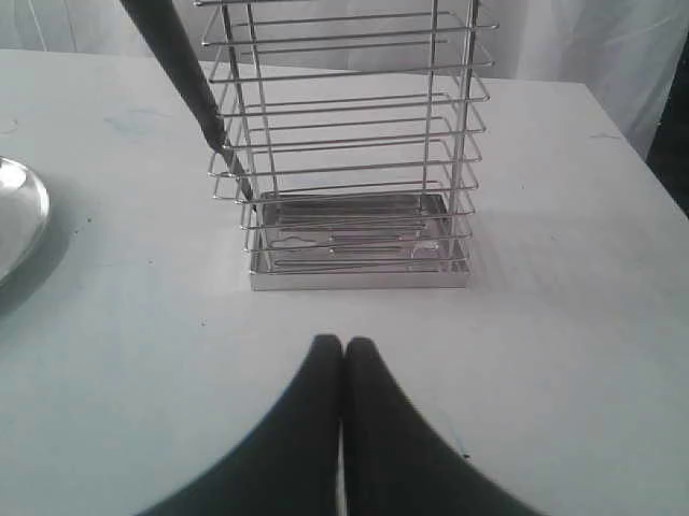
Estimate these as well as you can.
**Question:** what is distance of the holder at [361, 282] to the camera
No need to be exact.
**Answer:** approx. 0.37 meters

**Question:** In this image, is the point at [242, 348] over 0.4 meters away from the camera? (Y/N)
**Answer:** N

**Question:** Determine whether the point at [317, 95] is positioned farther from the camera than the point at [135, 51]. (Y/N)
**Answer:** N

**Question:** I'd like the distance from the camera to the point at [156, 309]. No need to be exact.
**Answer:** approx. 0.35 meters

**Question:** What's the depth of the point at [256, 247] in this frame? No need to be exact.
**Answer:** approx. 0.40 meters

